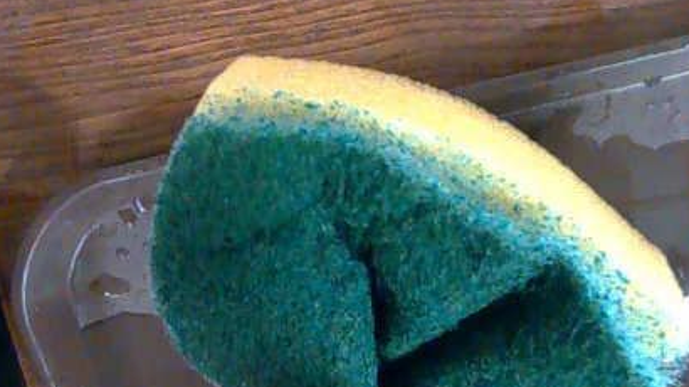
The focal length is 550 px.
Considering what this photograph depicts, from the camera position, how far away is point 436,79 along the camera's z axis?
0.205 meters

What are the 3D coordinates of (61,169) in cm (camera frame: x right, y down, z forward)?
(-10.1, -0.8, 19.8)

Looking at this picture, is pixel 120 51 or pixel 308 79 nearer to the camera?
pixel 308 79

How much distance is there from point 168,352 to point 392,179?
171mm

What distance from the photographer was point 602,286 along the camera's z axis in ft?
0.225

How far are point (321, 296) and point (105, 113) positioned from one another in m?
0.150

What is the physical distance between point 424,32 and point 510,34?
0.033 m

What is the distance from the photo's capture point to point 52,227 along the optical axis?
0.195m

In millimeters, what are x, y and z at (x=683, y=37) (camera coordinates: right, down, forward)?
(132, -60, 211)

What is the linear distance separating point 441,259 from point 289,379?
1.20 inches

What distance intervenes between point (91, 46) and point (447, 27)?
0.125 metres

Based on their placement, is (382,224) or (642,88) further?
(642,88)

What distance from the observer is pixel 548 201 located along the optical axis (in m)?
0.068

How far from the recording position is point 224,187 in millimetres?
75

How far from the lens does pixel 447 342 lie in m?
0.080

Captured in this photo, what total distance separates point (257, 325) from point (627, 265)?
52 mm

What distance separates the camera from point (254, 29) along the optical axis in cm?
19.7

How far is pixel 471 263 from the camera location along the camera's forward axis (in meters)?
0.073

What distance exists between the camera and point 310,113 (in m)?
0.070

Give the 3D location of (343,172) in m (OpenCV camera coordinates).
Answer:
(0.000, -0.003, 0.072)

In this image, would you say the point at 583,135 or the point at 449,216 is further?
the point at 583,135
